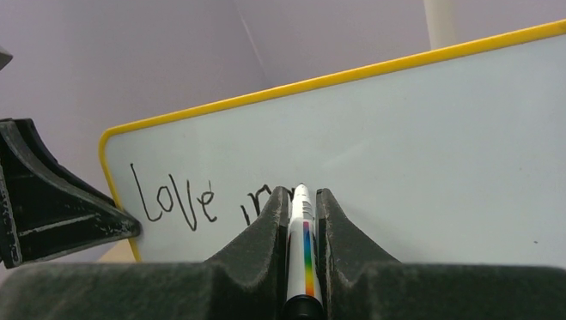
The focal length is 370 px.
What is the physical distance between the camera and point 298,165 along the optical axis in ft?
0.747

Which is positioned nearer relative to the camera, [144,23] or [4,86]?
[4,86]

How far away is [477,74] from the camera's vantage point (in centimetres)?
17.1

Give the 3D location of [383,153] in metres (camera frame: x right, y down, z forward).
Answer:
(0.055, -0.004, 0.201)

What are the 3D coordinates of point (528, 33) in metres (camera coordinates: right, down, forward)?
(0.110, -0.056, 0.158)

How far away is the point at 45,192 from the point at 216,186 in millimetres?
120

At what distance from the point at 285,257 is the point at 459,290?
0.262 ft

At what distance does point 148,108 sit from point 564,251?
0.701m

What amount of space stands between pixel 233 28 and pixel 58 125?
411 mm

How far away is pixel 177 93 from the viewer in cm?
77.0

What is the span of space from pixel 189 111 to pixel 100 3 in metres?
0.521

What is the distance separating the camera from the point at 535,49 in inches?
6.20

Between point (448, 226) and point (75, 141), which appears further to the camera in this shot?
point (75, 141)

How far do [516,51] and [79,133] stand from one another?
2.196 feet

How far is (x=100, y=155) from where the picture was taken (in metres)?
0.307

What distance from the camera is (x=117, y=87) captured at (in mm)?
687

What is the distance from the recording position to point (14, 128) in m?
0.256

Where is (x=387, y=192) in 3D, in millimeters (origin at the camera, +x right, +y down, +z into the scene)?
(59, 18, 205)

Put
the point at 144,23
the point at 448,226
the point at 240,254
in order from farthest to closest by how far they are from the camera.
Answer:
the point at 144,23
the point at 448,226
the point at 240,254

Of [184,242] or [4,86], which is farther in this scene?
[4,86]

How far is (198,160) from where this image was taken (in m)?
0.264

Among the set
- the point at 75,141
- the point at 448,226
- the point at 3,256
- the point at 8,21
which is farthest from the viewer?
the point at 75,141

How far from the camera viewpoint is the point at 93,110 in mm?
664
